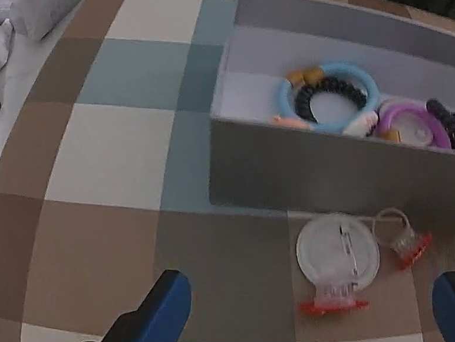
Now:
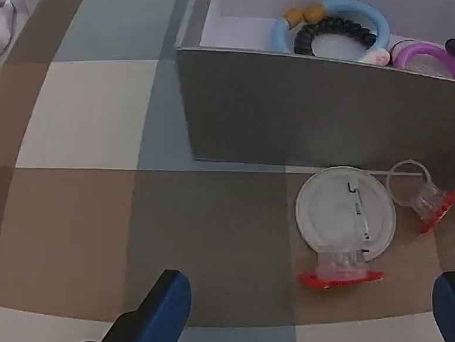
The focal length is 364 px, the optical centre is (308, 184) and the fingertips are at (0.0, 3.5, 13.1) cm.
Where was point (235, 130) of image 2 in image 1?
[249, 182]
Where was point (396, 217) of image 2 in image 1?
[379, 256]
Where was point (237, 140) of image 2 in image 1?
[250, 190]
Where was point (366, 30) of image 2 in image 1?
[358, 90]
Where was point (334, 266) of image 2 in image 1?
[329, 296]
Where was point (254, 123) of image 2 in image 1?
[266, 178]
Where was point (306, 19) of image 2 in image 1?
[306, 80]
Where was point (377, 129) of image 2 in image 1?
[366, 185]
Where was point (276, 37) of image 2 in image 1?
[280, 97]
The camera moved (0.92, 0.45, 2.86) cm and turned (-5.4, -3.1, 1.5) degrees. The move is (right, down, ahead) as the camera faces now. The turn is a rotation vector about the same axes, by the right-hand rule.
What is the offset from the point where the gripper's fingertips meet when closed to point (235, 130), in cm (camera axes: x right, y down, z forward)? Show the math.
Same point in image 1: (249, 182)
Lens distortion: small
With the camera's turn undone = (249, 182) rotated by (5.4, 3.1, -1.5) degrees = (268, 149)
Disparity in x = 268 - 235 = 33 px
Pixels from centre = 268 - 308 = -40 px
Depth = (focal length × move right - pixels from centre × move ahead) / disparity = (364 × 0.92 - (-40) × 2.86) / 33 = (334.88 - (-114.4)) / 33 = 449.28 / 33 = 13.6 cm
Right of the camera = (x - centre x) × depth / focal length = (235 - 308) × 13.6 / 364 = -2.7 cm
Down from the camera = (y - centre y) × depth / focal length = (130 - 184) × 13.6 / 364 = -2.0 cm
Offset = (right, down, depth) - fingertips = (-2.7, -2.0, 13.6) - (0.0, 3.5, 13.1) = (-2.7, -5.5, 0.5) cm
Is that point where the fingertips would close? no
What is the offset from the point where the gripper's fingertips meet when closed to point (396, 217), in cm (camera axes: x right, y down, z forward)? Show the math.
Same point in image 1: (379, 256)
Lens distortion: small
With the camera's turn undone = (379, 256) rotated by (5.4, 3.1, -1.5) degrees = (400, 219)
Disparity in x = 400 - 396 = 4 px, too small to triangulate
Depth by eye ≈ 15.2 cm
Right of the camera = (x - centre x) × depth / focal length = (396 - 308) × 15.2 / 364 = 3.7 cm
Down from the camera = (y - centre y) × depth / focal length = (217 - 184) × 15.2 / 364 = 1.4 cm
Offset = (right, down, depth) - fingertips = (3.7, 1.4, 15.2) - (0.0, 3.5, 13.1) = (3.7, -2.1, 2.1) cm
Is that point where the fingertips would close? no
